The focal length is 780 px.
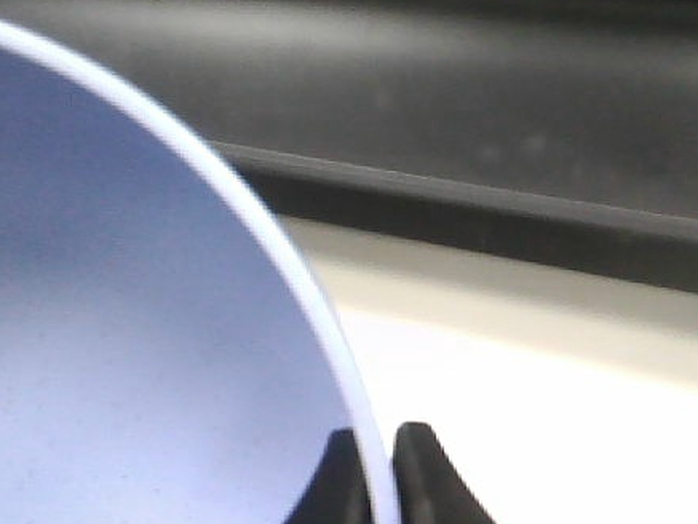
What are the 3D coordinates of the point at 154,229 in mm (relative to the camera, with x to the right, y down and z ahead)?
(-34, -6, 140)

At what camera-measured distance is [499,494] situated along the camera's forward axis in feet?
1.181

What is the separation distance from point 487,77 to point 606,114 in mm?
51

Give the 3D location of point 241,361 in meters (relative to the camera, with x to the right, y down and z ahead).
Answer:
(-0.020, 0.018, 0.144)

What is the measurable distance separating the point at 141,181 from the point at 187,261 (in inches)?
0.64

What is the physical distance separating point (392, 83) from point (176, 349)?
213mm

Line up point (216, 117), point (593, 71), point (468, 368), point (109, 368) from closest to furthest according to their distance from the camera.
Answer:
point (109, 368) < point (593, 71) < point (216, 117) < point (468, 368)

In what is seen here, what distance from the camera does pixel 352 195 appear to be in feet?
1.045

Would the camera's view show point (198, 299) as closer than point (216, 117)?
Yes

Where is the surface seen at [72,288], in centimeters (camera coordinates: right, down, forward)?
(-5.2, 0.5, 15.1)

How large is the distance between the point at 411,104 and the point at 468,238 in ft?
0.213

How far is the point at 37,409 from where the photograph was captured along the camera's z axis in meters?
0.158

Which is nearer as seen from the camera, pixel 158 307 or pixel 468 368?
pixel 158 307

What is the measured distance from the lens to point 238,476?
0.147m

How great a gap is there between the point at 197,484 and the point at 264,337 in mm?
33

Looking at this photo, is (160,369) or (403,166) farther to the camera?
(403,166)

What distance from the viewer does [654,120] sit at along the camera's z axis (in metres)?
0.302

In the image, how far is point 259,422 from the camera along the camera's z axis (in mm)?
144

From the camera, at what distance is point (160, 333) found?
0.149 m

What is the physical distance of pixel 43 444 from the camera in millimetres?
159

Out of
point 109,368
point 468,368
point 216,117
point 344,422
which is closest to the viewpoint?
point 344,422

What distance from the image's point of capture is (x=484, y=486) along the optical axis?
0.362 meters

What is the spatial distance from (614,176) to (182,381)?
205mm
